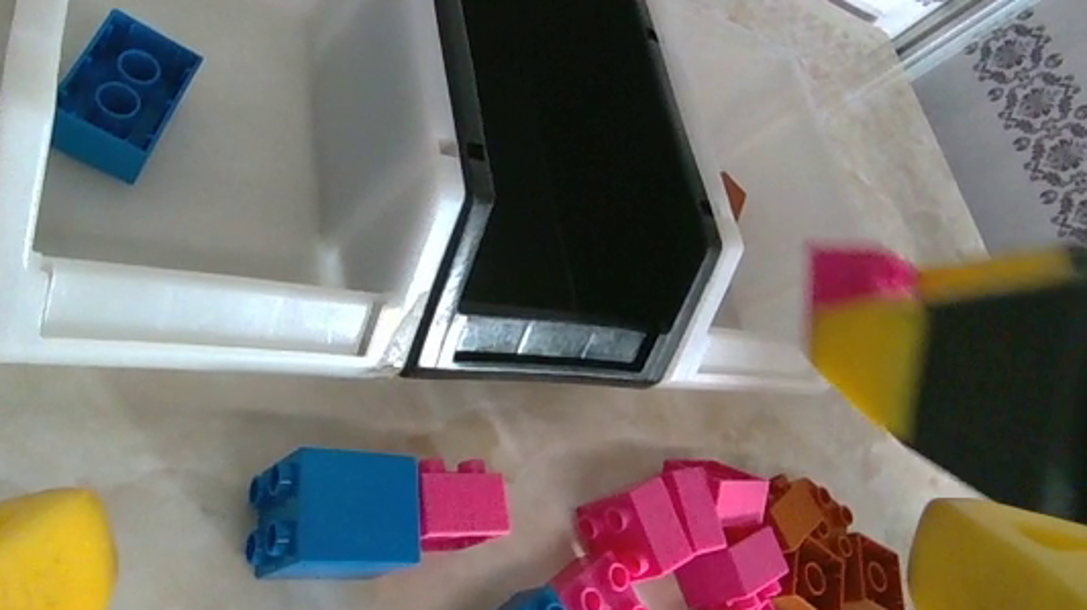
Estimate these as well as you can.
Suppose someone mistakenly exchanged the positions of the blue brick @ (x=339, y=511) and the small pink brick @ (x=633, y=523). Would the blue brick @ (x=339, y=511) end up on the right or left of the small pink brick @ (x=633, y=523) from this camera's view? -> Right
If something were placed exactly halfway between the blue block @ (x=121, y=92) and the small pink brick @ (x=633, y=523), would it appear to the left of the blue block @ (x=121, y=92)? -> No
Scanning the photo from right to left, which object comes up first: the blue brick @ (x=339, y=511) or the blue block @ (x=121, y=92)? -> The blue brick
Which is nearer to bumping into the top border of the picture: the blue block @ (x=121, y=92) or the blue brick @ (x=339, y=511)? -> The blue block
